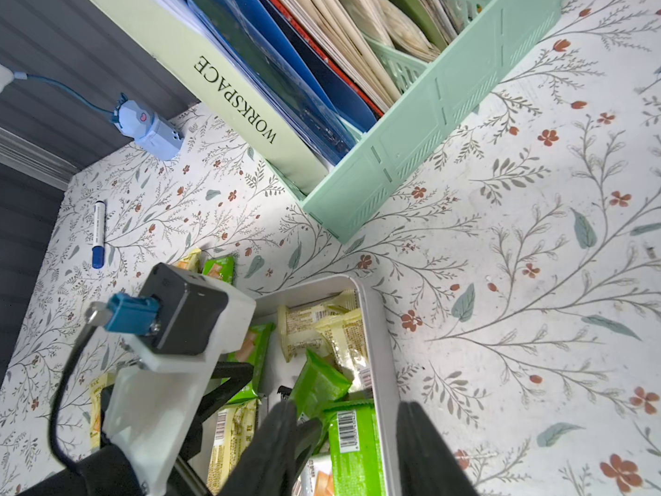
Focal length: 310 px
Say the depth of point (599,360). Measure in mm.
Depth: 219 mm.

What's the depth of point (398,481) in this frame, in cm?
That's 22.6 cm.

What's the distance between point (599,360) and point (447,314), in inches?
Looks like 4.4 in.

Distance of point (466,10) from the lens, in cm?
The camera is 29.4 cm from point (466,10).

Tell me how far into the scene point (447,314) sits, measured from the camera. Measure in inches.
The camera is 11.0 in from point (447,314).

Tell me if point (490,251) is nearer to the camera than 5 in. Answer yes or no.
no

